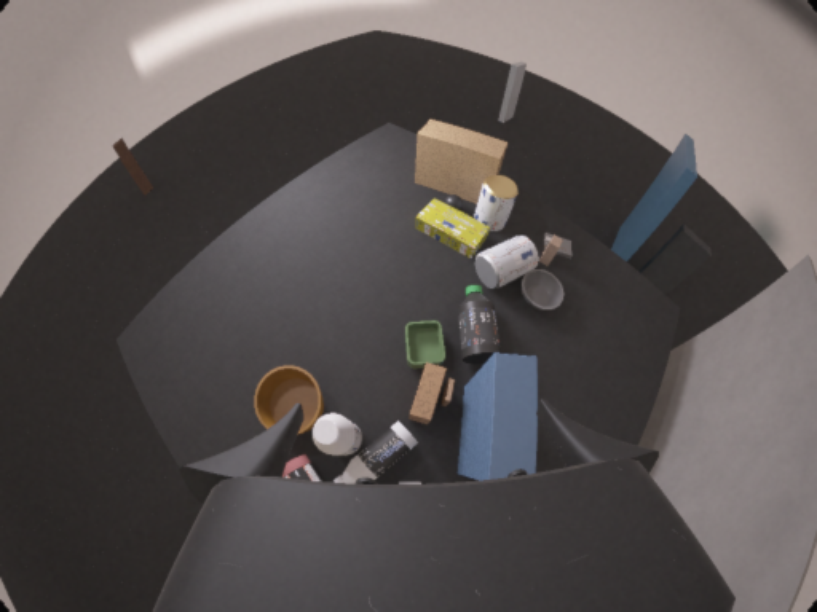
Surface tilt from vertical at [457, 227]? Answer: about 89 degrees
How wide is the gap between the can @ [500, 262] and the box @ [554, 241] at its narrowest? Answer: about 4.1 cm
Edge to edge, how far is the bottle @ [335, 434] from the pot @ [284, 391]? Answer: about 1.7 cm
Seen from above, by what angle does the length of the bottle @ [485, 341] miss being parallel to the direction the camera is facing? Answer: about 4 degrees
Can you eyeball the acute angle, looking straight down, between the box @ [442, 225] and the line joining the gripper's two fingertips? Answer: about 36 degrees
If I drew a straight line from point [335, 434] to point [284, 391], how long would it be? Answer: about 19.5 cm
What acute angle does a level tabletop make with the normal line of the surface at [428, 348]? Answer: about 90 degrees
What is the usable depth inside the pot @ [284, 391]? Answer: about 4.3 cm
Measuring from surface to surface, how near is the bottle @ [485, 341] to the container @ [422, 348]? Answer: about 2.8 cm
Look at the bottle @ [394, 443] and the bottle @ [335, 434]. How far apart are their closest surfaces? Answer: about 0.8 cm
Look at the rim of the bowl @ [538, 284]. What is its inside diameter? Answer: about 8.1 cm
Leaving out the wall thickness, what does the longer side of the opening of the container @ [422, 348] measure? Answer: about 6.9 cm
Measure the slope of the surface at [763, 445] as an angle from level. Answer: about 90 degrees
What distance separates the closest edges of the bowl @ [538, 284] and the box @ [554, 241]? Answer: about 4.1 cm
